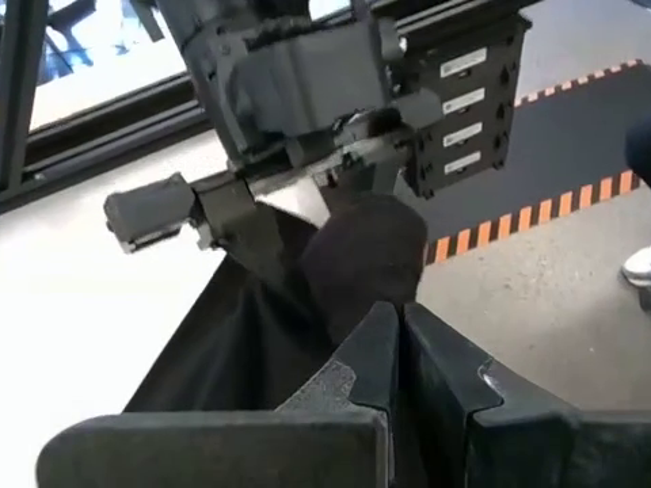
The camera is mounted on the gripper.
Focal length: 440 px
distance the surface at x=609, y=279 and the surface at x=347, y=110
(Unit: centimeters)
Around 103.5 centimetres.
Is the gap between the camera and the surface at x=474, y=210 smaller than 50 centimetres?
Nope.
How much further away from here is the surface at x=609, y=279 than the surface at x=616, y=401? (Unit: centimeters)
Around 15.8 centimetres.
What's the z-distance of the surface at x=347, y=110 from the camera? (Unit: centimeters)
Around 18.3 centimetres.
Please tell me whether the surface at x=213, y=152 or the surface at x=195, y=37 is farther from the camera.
The surface at x=213, y=152.
